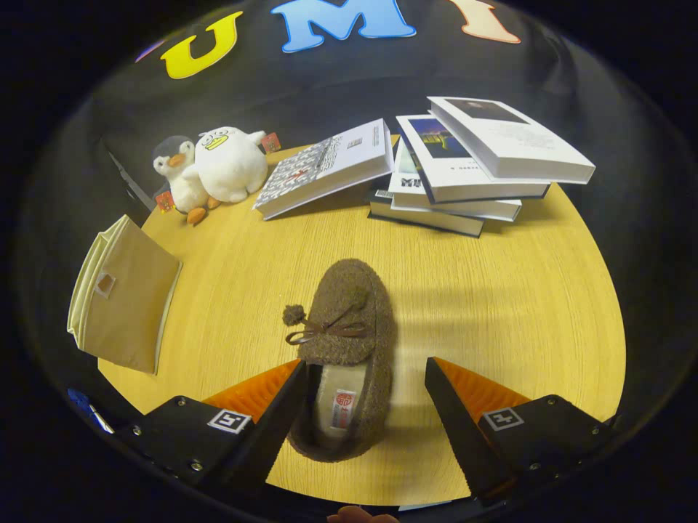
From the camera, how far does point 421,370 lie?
0.703 ft

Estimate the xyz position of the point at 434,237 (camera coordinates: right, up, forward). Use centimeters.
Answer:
(11.2, 3.7, 30.0)

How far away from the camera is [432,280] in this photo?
0.889ft

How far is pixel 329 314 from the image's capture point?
20.3 cm

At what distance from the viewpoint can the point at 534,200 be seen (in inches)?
11.57

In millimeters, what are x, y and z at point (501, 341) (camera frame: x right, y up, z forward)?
(164, -99, 207)

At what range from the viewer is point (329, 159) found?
341 mm

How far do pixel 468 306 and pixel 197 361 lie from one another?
1.280ft

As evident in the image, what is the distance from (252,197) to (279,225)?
142mm

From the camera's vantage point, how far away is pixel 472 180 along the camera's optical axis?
0.713 ft

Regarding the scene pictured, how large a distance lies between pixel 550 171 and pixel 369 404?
1.057 feet

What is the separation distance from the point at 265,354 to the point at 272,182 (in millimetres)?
334

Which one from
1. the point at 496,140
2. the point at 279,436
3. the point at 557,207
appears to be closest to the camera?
the point at 279,436

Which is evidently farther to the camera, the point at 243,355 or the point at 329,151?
the point at 329,151

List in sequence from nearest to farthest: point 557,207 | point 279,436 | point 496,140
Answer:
point 279,436 < point 496,140 < point 557,207

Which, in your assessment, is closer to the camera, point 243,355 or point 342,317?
point 342,317

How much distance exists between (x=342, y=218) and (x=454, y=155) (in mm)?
195

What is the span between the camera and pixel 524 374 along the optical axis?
0.581 ft

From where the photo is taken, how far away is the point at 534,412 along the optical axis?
0.05m

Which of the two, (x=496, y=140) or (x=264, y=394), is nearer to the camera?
(x=264, y=394)

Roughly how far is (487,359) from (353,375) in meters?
0.15

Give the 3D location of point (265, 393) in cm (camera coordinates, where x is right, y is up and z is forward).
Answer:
(-4.4, -7.6, 9.9)

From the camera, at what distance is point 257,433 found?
0.06m
